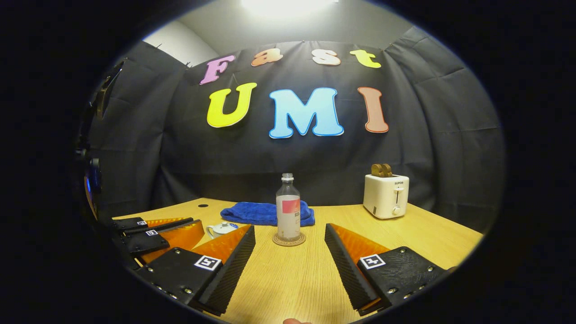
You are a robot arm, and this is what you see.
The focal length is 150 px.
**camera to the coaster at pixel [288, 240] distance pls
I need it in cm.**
~30.5 cm

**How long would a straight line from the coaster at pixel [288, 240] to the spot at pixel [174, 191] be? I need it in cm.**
~90.6 cm

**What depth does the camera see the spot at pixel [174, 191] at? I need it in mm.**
~747 mm

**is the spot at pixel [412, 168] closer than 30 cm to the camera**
No

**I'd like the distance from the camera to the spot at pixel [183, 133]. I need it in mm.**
~737 mm

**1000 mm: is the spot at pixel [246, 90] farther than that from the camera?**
No

